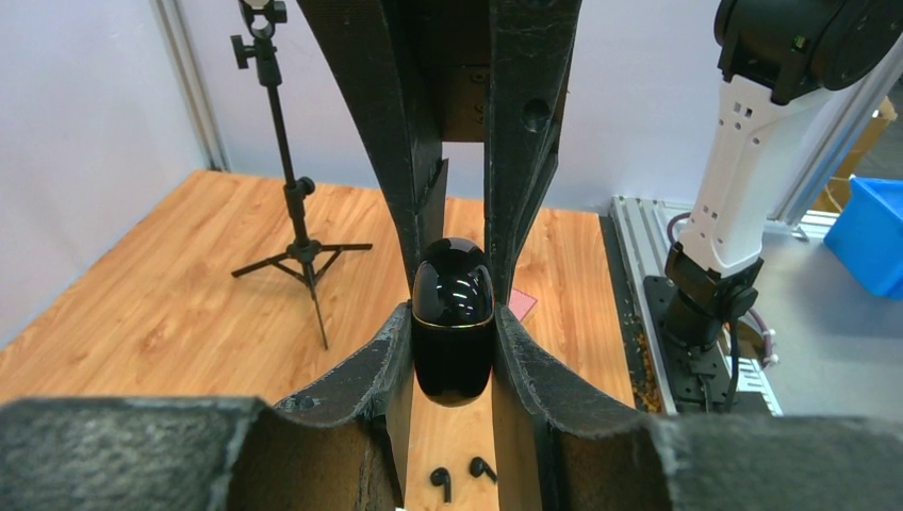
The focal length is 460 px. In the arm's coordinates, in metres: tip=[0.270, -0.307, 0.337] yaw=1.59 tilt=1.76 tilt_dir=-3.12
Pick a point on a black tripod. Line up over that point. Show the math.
Black tripod: pixel (306, 247)
Where the gripper would land: (455, 313)
Gap right in the picture ≈ -0.183 m
Gap up in the picture ≈ 0.333 m
Picture right, in the arm's axes = (cos(yaw), sin(yaw)) = (cos(1.59), sin(1.59)) = (-0.019, 1.000)
Picture up, in the arm's axes = (-sin(yaw), cos(yaw)) = (-1.000, -0.019)
Move = gap right * picture right + gap up * picture up = -0.183 * (-0.019, 1.000) + 0.333 * (-1.000, -0.019) = (-0.330, -0.189) m
Target = tip + move = (0.270, -0.307) + (-0.330, -0.189) = (-0.060, -0.496) m
Distance to move = sqrt((-0.330)^2 + (-0.189)^2) = 0.380 m
Lined up before moving (within 0.02 m)? 0.380 >= 0.02, so no
